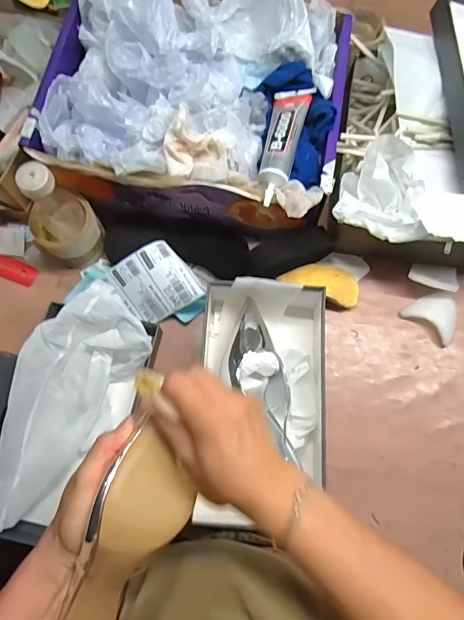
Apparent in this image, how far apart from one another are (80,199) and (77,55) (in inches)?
8.20

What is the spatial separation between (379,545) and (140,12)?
64.2 centimetres

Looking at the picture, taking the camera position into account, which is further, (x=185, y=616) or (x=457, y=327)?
(x=457, y=327)

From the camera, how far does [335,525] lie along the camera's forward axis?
0.32 m

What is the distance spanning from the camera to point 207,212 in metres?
0.62

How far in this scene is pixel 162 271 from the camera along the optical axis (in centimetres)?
61.6

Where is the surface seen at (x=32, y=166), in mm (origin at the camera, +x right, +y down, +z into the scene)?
(-235, -168, 514)

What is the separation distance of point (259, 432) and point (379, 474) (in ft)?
1.10

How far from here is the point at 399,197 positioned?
57.5 cm

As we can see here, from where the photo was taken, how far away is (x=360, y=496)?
0.58 metres

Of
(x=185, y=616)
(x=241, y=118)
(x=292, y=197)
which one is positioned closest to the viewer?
(x=185, y=616)

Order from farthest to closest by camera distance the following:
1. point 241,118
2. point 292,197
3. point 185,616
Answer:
point 241,118, point 292,197, point 185,616

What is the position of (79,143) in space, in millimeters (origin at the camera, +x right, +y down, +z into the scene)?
(-201, -220, 578)

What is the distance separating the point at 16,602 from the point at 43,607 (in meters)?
0.02

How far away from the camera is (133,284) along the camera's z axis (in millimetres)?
628

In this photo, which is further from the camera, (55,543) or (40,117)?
(40,117)

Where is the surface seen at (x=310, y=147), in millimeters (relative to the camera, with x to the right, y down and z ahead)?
(103, -212, 572)

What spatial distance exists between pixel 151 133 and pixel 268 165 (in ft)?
0.51

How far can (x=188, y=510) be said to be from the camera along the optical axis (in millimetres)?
347

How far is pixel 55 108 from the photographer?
1.981 ft

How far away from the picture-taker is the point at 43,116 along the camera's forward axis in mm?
564

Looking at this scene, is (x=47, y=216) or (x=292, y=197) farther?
(x=47, y=216)

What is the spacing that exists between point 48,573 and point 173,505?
104mm
